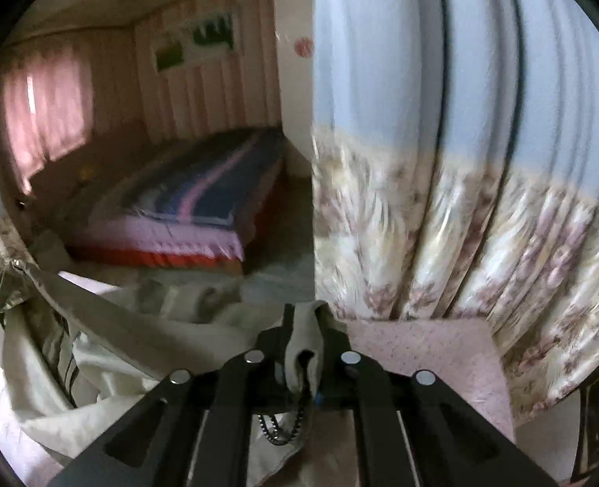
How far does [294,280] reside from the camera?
1388 mm

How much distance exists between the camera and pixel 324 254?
1.207 ft

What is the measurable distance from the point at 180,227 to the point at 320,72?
3.842ft

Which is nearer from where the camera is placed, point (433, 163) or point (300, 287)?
point (433, 163)

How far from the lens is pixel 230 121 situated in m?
2.692

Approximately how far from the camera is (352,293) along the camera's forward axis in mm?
345

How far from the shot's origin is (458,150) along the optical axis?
0.564ft

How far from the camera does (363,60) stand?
0.152m

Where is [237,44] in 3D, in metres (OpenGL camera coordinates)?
(-0.730, 2.306, -2.051)

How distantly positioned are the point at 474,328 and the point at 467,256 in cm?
12.4

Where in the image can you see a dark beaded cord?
(276, 441)

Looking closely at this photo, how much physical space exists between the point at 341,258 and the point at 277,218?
1601mm

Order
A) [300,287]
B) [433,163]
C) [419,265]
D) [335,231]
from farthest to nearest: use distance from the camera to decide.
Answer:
[300,287] > [335,231] > [419,265] > [433,163]

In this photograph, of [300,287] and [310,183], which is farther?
[310,183]

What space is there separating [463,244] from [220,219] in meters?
1.039

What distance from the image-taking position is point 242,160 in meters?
1.583

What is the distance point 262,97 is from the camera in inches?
97.37

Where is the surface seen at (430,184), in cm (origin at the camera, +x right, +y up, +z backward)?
(12.9, 5.9, -21.0)
